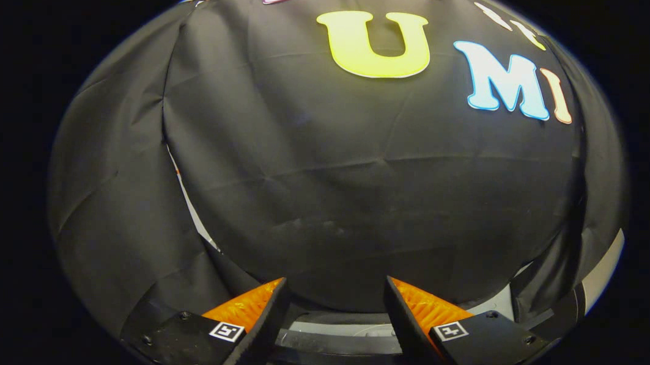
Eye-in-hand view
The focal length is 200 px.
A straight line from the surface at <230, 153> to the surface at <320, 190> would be 27.2 cm long.
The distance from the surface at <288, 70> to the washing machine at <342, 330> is 109.5 cm.
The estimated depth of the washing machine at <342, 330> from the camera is 63.1 cm.
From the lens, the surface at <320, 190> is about 54.8 cm away.
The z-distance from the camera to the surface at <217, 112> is 44.3 cm.
